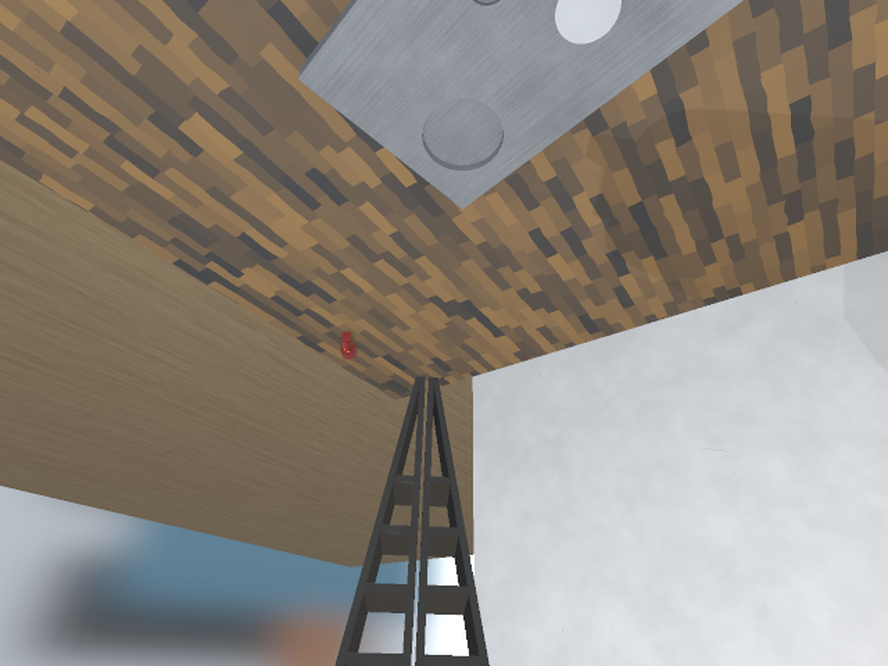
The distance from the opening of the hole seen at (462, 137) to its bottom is 0.2 inches.
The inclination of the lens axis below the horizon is 34 deg.
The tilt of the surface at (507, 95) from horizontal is 0 deg.
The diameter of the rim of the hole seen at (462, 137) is 1.9 inches.
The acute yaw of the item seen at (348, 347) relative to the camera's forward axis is 3 deg.
